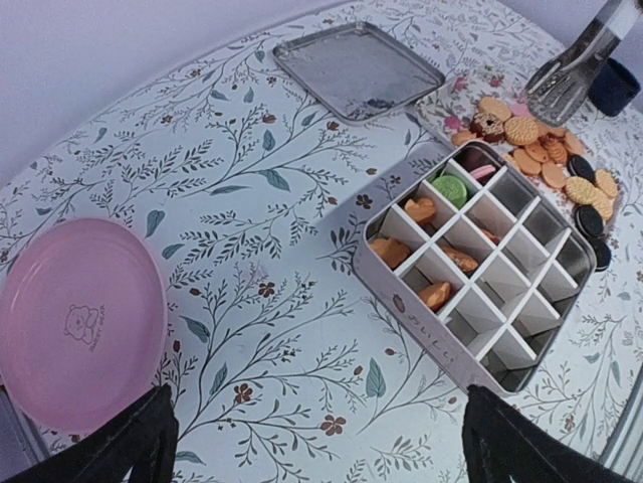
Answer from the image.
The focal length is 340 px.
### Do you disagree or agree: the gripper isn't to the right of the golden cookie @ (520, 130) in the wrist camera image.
Agree

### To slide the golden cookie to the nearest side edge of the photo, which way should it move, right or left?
Right

